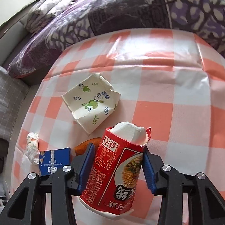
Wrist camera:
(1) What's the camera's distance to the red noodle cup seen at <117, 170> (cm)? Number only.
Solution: 9.1
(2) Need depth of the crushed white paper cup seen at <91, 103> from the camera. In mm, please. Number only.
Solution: 187
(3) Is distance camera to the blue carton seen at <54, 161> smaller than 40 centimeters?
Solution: Yes.
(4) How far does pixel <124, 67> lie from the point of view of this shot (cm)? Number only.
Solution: 21.1
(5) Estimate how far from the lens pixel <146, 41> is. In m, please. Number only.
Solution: 0.229
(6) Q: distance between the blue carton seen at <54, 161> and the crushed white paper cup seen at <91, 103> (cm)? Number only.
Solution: 12.1
